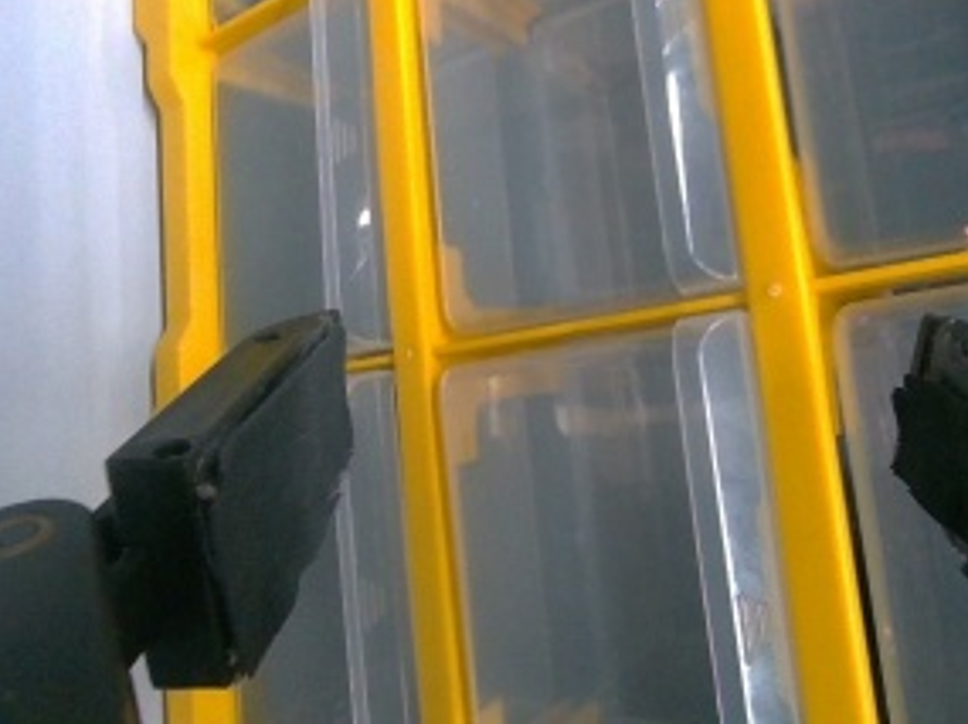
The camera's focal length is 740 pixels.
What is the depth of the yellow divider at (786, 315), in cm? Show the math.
Real span ≈ 1.3 cm
Opposite edges: (748, 320), (819, 311)
Span in pixels = √((819 − 748)² + (320 − 311)²) = 72 px
Depth = focal length × real span / span in pixels = 740 × 1.3 / 72 = 13.4 cm
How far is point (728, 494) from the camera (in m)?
0.146
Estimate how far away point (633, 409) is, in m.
0.165
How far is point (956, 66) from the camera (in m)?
0.138
